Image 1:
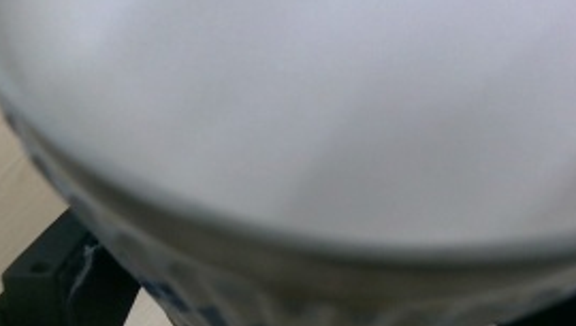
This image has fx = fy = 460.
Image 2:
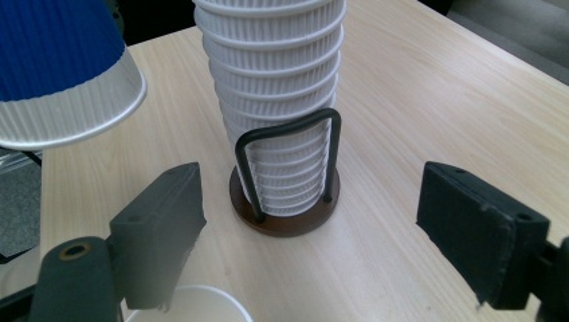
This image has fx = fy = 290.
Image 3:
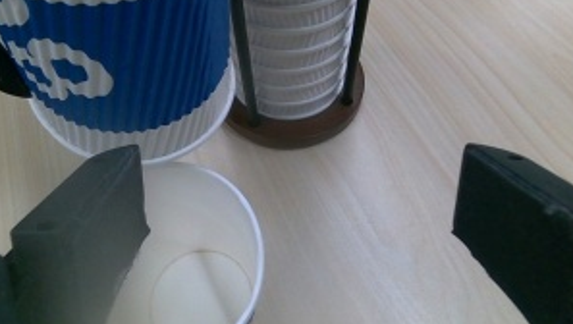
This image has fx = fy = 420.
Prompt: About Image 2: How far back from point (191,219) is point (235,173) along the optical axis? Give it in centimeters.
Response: 20.4 cm.

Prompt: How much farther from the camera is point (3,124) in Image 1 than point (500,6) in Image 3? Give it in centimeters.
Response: 10.7 cm.

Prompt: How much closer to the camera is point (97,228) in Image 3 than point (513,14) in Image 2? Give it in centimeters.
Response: 160.8 cm.

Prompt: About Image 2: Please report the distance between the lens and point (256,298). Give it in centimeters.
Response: 23.3 cm.

